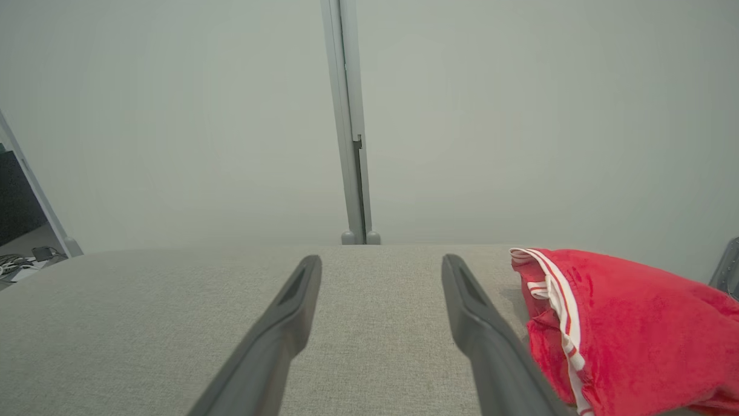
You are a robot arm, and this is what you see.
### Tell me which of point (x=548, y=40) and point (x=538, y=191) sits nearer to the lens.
Point (x=548, y=40), by the look of it.

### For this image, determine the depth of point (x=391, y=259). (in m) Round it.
Its depth is about 0.46 m.

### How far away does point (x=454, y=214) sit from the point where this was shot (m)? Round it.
I'd estimate 0.79 m.

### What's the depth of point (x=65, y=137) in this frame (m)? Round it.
Roughly 0.86 m from the viewpoint.

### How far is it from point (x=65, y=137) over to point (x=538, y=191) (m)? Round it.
They're about 1.32 m apart.

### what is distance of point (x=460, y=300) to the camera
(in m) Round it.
0.08 m.

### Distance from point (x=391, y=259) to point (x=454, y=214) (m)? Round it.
Close to 0.39 m.

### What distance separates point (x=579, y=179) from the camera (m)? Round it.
About 0.72 m.

